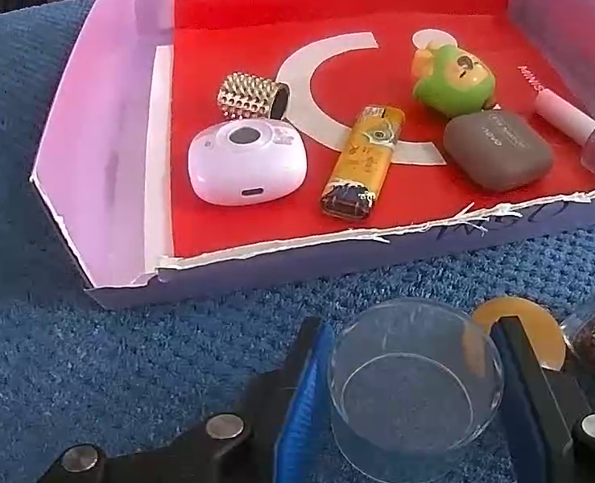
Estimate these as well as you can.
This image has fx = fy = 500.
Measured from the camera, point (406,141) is 0.250 meters away.
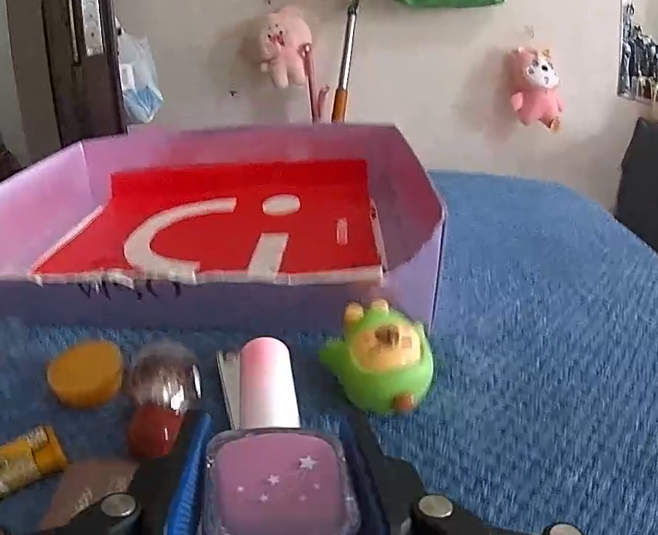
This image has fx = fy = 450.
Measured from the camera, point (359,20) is 1.129 meters away.
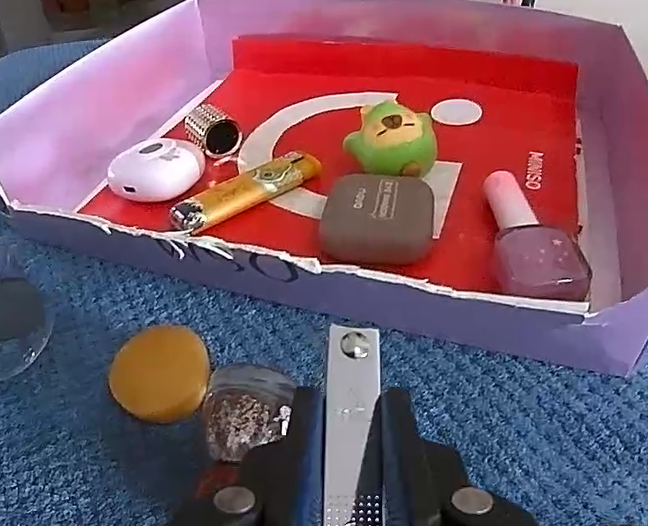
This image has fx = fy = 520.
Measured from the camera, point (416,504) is 0.072 meters away.
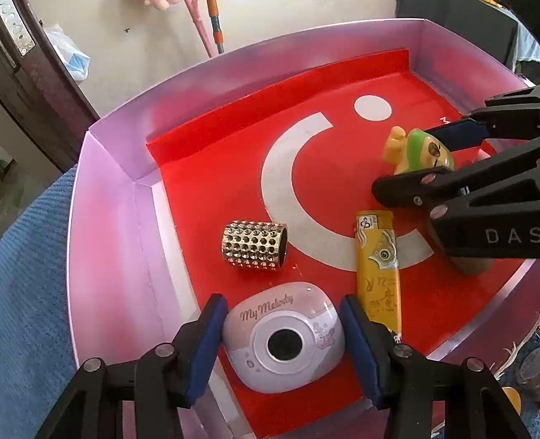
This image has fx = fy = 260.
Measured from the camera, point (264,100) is 0.185 meters away.
